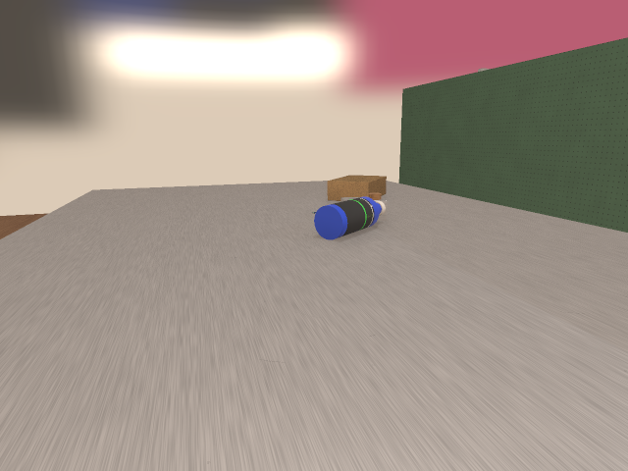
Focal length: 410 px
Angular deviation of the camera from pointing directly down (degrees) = 76
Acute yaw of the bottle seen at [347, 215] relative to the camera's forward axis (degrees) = 37
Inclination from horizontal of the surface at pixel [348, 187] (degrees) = 90
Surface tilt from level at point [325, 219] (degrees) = 90
